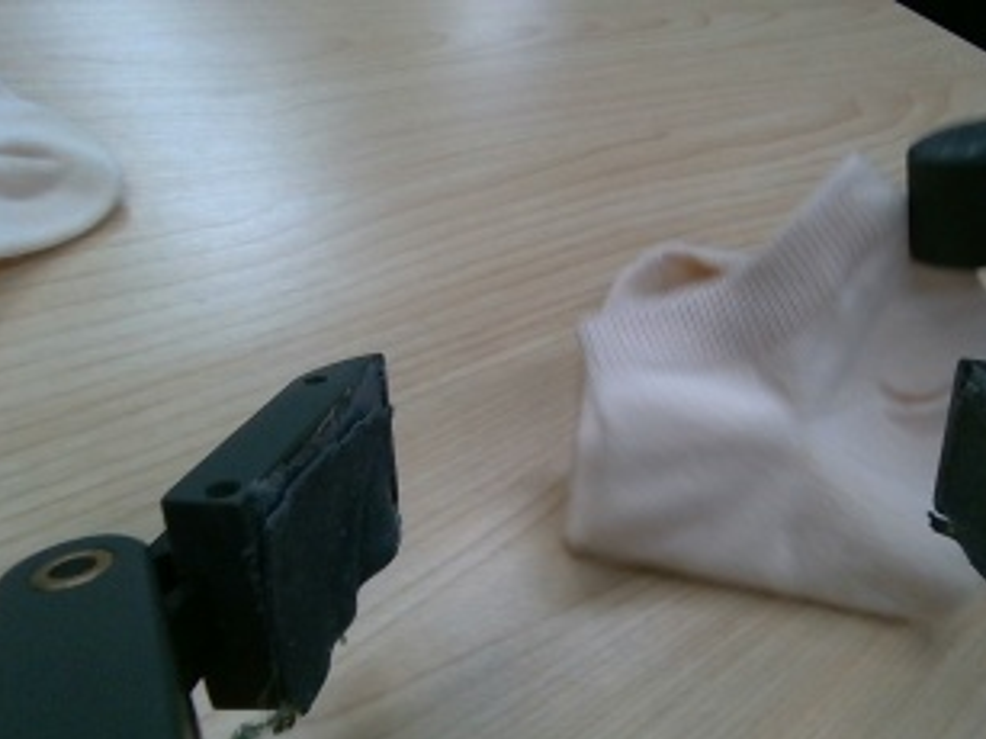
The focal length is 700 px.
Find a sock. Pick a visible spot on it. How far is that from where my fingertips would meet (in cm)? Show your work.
Where the fingertips would meet: at (657, 432), depth ≈ 11.4 cm
Sock: at (775, 358), depth ≈ 14.0 cm
Forward = object depth - fingertip depth = 14.0 - 11.4 = 2.6 cm
Right of the fingertips ≈ 2.6 cm
Down from the fingertips ≈ -1.3 cm
Straight-line distance = sqrt(forward^2 + right^2 + down^2) = sqrt(2.6^2 + 2.6^2 + (-1.3)^2) = 3.9 cm
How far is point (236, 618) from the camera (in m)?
0.07
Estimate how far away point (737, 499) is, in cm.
14.1
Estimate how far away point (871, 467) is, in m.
0.14
